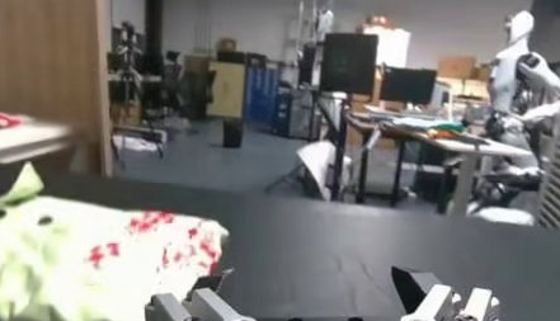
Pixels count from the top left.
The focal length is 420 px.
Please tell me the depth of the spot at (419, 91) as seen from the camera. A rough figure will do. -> 3.89 m
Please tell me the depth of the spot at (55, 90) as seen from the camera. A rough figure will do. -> 1.56 m
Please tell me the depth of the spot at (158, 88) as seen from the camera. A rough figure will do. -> 6.31 m
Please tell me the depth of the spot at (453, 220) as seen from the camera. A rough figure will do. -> 0.67 m
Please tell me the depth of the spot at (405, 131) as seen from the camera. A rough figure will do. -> 1.93 m
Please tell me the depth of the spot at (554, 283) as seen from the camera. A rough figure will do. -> 0.46 m
